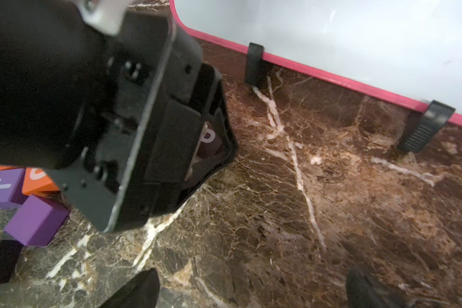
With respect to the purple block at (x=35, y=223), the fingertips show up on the right side of the frame.
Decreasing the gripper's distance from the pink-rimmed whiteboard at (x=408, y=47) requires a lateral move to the right.
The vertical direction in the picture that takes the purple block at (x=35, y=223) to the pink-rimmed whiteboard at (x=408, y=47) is up.
